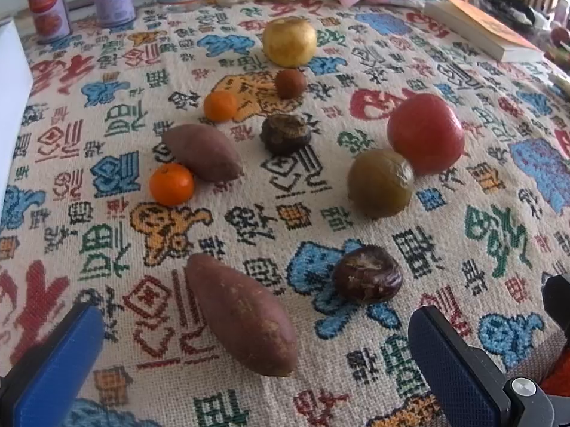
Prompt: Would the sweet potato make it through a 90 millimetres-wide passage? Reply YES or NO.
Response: YES

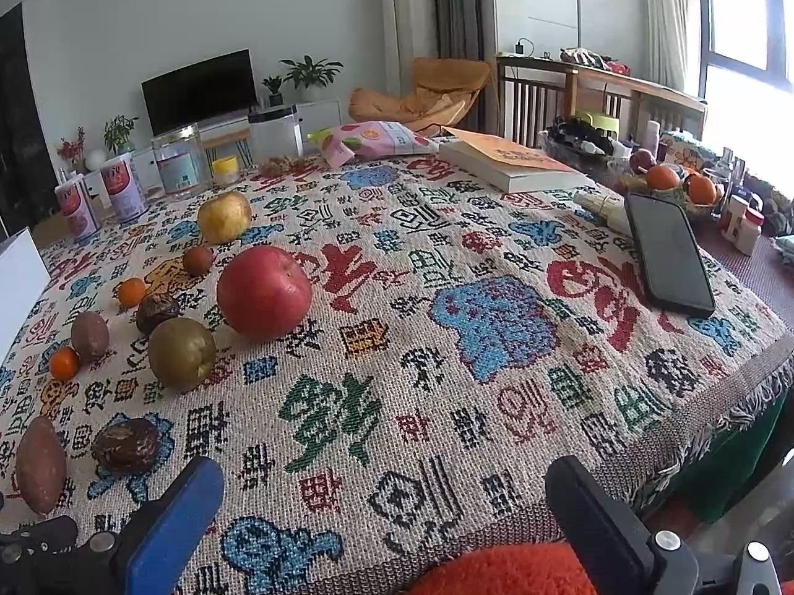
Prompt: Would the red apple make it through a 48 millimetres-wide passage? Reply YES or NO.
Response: NO

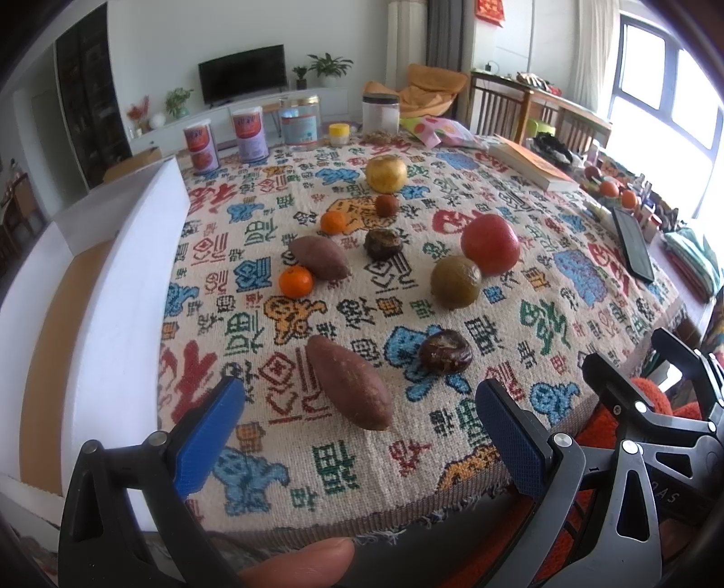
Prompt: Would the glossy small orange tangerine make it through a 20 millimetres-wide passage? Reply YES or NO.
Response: NO

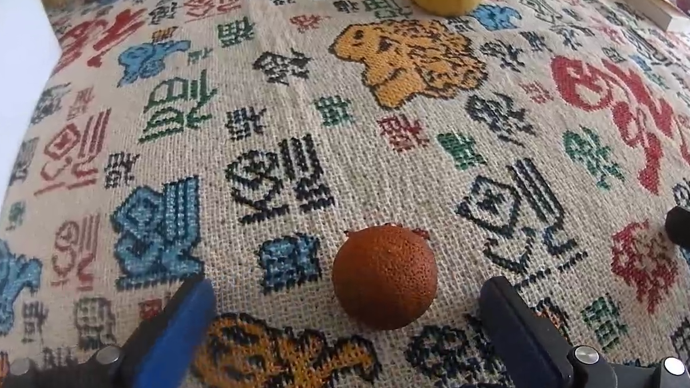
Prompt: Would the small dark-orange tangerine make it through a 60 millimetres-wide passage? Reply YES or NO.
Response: YES

